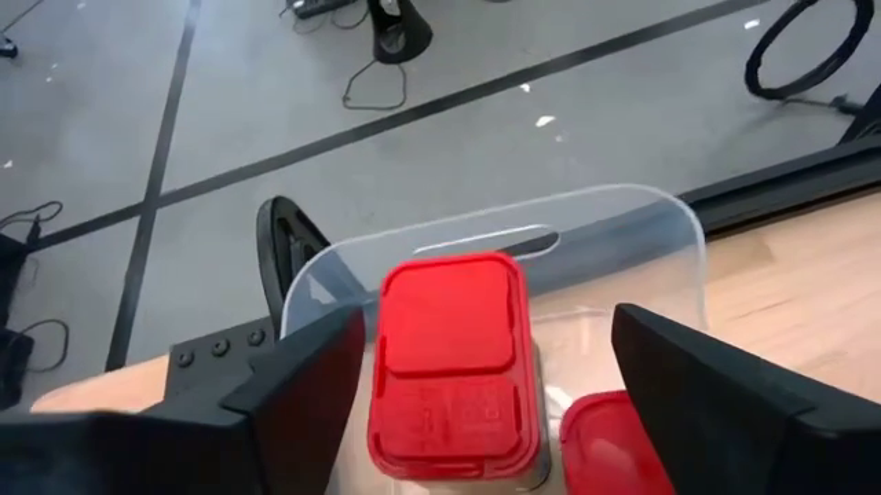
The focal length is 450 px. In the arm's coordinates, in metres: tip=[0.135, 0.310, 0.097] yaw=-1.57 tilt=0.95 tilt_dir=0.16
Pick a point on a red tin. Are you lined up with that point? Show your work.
Red tin: pixel (453, 360)
Spot straight below the gripper: (494, 355)
Error right in the image ≈ -0.011 m
Error up in the image ≈ -0.001 m
Image right, in the arm's axes = (cos(yaw), sin(yaw)) = (cos(-1.57), sin(-1.57)) = (0.001, -1.000)
Image up, in the arm's axes = (-sin(yaw), cos(yaw)) = (1.000, 0.001)
Move = error right × image right + error up × image up = -0.011 × (0.001, -1.000) + (-0.001) × (1.000, 0.001) = (-0.001, 0.011) m
Goal = tip + move = (0.135, 0.310) + (-0.001, 0.011) = (0.134, 0.321) m
Distance to move = √((-0.001)² + 0.011²) = 0.011 m
Lined up (within 0.02 m)? 0.011 < 0.02, so yes
